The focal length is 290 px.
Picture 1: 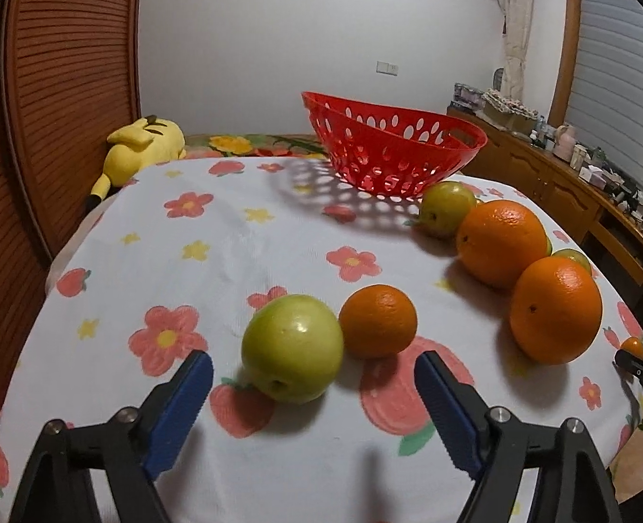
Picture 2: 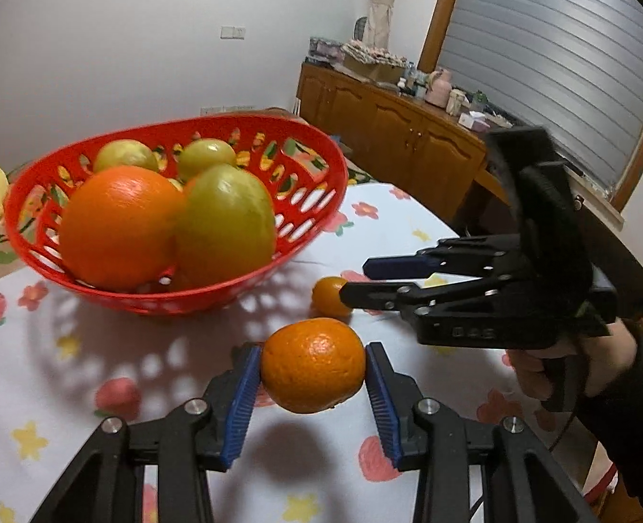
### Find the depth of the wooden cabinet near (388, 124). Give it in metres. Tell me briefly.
It's roughly 1.488 metres from the lens.

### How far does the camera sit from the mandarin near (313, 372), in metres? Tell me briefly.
The mandarin near (313, 372) sits about 0.098 metres away.

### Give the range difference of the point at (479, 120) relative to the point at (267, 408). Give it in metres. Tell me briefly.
1.009 metres farther.

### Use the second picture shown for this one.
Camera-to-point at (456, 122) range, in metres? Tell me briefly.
It's about 1.271 metres away.

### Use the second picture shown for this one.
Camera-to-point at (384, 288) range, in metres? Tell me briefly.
About 0.177 metres from the camera.

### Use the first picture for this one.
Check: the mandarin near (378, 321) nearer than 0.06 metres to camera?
no

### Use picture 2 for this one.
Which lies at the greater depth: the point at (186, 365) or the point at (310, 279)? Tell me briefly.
Farther: the point at (310, 279)

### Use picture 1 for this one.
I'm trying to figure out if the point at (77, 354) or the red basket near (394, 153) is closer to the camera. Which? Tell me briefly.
The point at (77, 354) is the nearer one.

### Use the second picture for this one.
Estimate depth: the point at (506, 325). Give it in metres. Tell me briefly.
It's 0.114 metres away.

